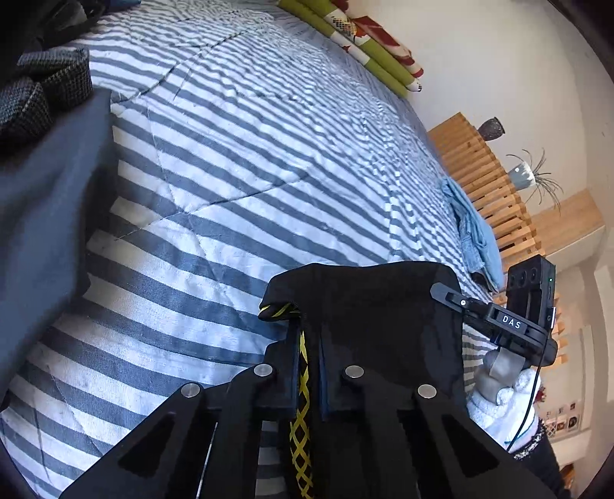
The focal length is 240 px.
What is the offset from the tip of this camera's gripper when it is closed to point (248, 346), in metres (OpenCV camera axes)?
(-0.032, 0.011, -0.011)

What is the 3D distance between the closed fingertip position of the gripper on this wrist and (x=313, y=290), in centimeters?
2.0

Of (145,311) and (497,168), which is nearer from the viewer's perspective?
(145,311)

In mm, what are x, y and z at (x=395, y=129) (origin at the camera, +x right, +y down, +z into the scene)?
(213, -323, 483)

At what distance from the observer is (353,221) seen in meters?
0.214

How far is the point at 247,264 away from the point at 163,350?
0.068 metres

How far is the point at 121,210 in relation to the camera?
0.093 meters

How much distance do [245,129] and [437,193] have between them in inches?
19.31

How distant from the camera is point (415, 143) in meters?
0.587

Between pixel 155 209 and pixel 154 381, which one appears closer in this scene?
pixel 154 381

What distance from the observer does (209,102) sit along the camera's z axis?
0.153 metres

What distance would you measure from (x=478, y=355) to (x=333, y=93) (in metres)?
0.555

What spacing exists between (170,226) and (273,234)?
0.219 ft

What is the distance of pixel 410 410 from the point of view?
0.061 meters

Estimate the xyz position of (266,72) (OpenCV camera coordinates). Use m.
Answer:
(-0.054, -0.242, 0.227)

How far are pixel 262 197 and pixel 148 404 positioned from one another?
143 mm

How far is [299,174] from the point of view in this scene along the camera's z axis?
0.624 ft

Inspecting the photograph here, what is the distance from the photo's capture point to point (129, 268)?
91 mm

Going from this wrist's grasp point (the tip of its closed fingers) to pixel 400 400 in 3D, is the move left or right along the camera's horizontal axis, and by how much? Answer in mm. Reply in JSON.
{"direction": "right", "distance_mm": 31}

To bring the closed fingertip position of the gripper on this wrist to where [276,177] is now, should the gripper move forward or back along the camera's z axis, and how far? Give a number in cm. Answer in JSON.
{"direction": "forward", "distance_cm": 4.2}

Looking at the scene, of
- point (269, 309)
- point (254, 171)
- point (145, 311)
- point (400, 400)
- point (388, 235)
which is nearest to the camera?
point (400, 400)

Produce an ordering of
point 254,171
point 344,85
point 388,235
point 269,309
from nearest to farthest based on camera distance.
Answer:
point 269,309 → point 254,171 → point 388,235 → point 344,85

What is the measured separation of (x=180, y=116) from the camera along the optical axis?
13.2cm

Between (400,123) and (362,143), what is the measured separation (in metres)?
0.405

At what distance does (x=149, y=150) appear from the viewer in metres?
0.111

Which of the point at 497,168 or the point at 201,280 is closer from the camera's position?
the point at 201,280

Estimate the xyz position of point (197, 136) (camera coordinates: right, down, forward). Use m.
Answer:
(-0.079, -0.089, 0.137)
